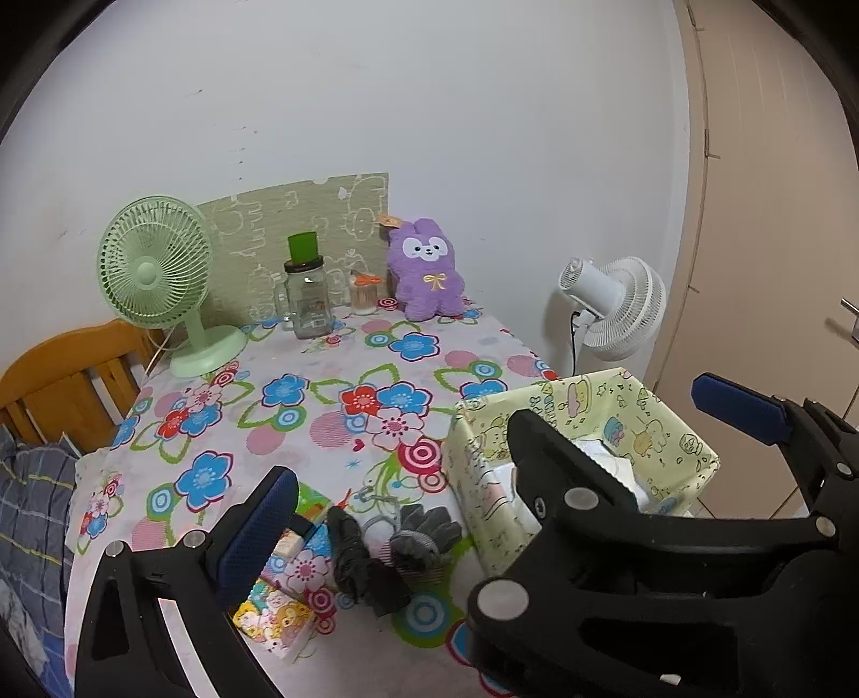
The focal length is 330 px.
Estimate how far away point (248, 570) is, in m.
0.070
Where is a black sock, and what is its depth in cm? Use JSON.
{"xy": [354, 564], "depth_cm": 19.4}
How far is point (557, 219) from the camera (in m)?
0.758
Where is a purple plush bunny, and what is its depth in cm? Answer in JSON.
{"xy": [427, 268], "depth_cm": 59.6}
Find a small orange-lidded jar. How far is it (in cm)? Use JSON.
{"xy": [364, 295], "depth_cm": 62.4}
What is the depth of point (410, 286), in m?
0.600
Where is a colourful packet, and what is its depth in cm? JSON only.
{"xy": [274, 612], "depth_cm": 17.5}
